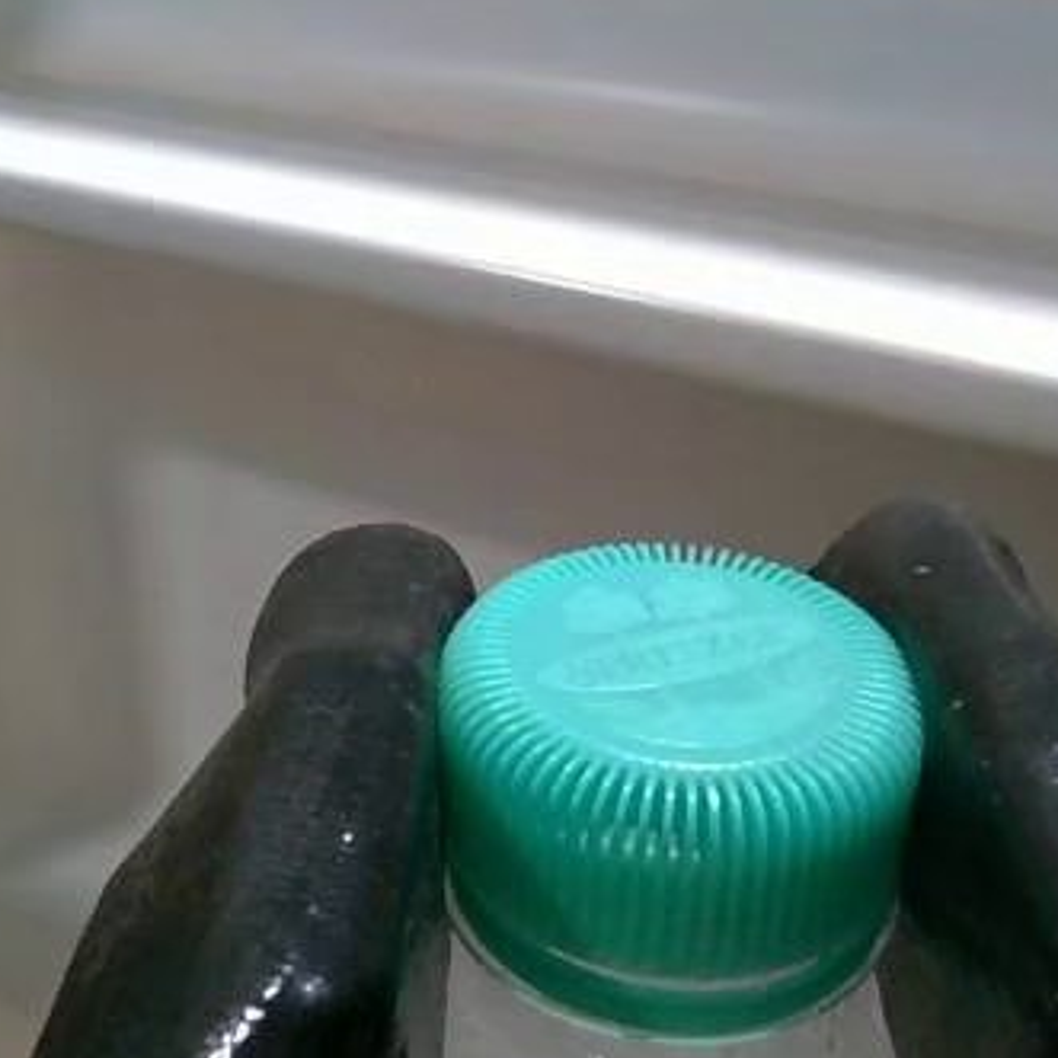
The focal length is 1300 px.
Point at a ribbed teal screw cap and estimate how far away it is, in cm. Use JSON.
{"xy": [679, 723], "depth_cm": 7.2}
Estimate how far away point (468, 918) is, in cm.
7.5
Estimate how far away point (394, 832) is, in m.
0.065
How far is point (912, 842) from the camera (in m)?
0.075
